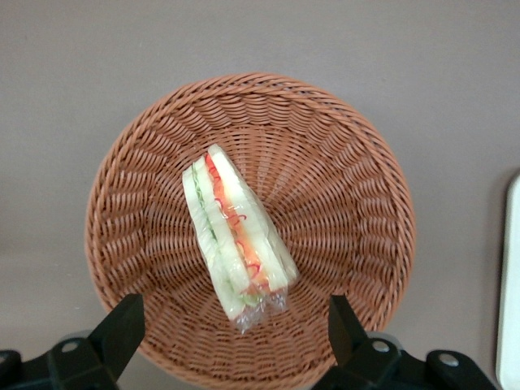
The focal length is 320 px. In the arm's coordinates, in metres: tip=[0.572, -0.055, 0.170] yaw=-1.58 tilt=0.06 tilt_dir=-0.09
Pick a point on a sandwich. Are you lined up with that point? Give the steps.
Sandwich: pixel (236, 231)
Where the gripper would land: (243, 268)
Offset right in the image ≈ -0.005 m
Offset up in the image ≈ 0.021 m
Image right, in the arm's axes = (cos(yaw), sin(yaw)) = (cos(-1.58), sin(-1.58)) = (-0.009, -1.000)
Image up, in the arm's axes = (-sin(yaw), cos(yaw)) = (1.000, -0.009)
Move = offset right · image right + offset up · image up = -0.005 · (-0.009, -1.000) + 0.021 · (1.000, -0.009) = (0.021, 0.005) m
Goal = tip + move = (0.572, -0.055) + (0.021, 0.005) = (0.593, -0.050) m
Distance to move = √(0.021² + 0.005²) = 0.022 m
Lined up (within 0.02 m)? 0.022 ≥ 0.02, so no
